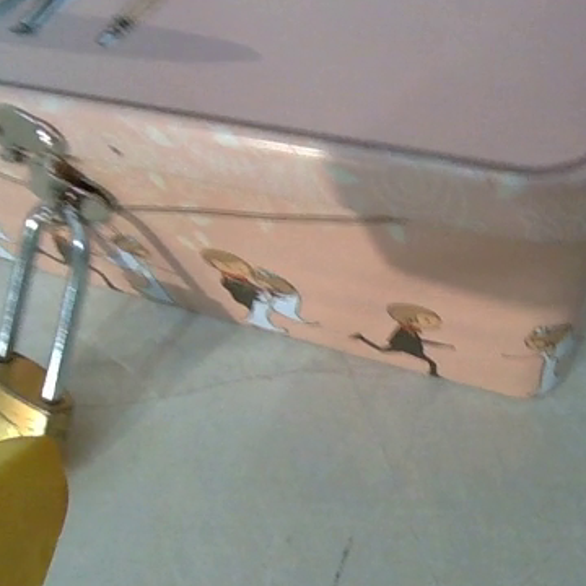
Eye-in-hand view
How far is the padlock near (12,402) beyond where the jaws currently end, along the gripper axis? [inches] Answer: about 2.1 inches
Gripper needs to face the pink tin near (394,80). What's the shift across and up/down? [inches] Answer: right by 0.1 inches / up by 1.8 inches
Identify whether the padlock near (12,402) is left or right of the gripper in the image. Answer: left
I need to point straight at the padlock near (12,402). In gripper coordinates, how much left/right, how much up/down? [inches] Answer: left by 3.5 inches / down by 1.4 inches
